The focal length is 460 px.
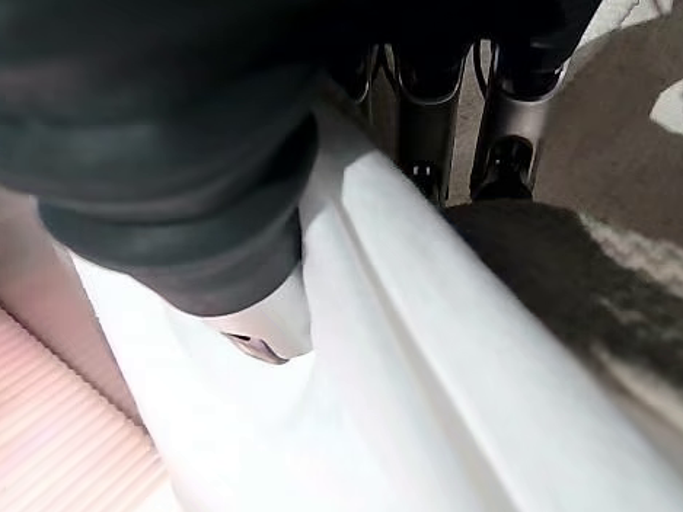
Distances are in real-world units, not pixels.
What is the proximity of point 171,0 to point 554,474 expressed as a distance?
96mm

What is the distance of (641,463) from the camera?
2.99 inches

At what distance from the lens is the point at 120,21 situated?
0.214 ft

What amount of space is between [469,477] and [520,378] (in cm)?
2.2

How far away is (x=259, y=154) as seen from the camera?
86mm

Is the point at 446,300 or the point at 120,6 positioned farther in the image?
the point at 446,300

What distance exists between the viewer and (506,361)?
8.7cm

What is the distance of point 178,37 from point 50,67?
0.056ft

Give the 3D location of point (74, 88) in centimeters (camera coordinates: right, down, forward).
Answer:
(-3.7, -2.3, 6.8)

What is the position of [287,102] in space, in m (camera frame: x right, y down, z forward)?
(-0.009, -0.026, 0.084)

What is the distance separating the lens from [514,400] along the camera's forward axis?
0.08 metres

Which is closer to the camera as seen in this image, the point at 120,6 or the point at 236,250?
the point at 120,6

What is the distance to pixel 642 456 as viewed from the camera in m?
0.08

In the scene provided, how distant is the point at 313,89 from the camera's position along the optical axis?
87 mm

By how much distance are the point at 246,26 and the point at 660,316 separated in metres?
0.11

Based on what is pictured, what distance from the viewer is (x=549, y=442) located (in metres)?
0.08

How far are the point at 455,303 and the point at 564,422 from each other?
30 mm

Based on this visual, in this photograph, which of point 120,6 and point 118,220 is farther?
point 118,220

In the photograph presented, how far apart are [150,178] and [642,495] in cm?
9.8

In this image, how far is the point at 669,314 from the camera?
11.4 cm

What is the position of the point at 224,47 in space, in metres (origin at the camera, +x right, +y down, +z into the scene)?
(-0.017, -0.031, 0.073)
